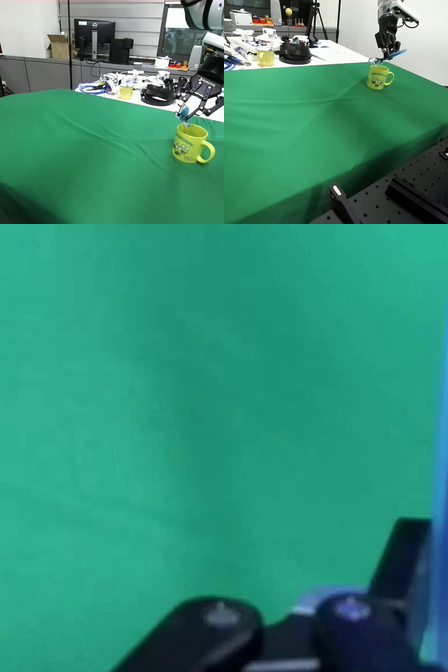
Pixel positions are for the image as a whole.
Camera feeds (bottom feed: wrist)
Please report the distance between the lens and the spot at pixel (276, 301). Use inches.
14.4 in

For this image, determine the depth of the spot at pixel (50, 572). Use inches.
12.0 in

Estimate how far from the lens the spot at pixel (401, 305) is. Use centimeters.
37.9 cm

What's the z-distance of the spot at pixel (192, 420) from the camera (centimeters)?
33.8 cm

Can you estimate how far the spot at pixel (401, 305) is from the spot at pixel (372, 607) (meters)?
0.276 m

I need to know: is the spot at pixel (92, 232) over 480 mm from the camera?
no

